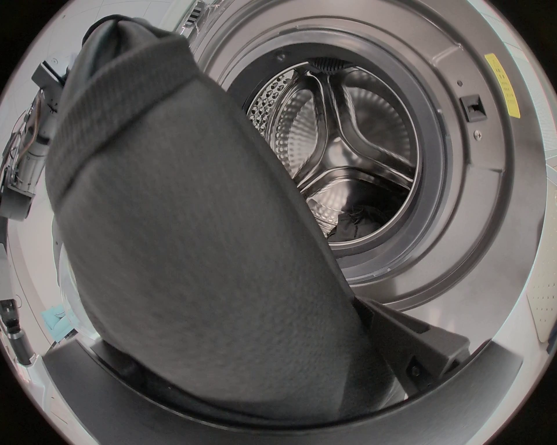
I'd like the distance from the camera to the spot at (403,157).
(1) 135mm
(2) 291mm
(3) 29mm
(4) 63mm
2
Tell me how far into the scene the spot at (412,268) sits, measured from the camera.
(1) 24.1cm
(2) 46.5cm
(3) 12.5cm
3
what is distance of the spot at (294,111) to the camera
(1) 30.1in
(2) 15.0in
2
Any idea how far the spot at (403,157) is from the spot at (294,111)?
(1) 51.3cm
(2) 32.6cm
2
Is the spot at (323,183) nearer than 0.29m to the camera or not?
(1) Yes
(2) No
2
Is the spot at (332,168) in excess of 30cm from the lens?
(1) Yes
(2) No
1
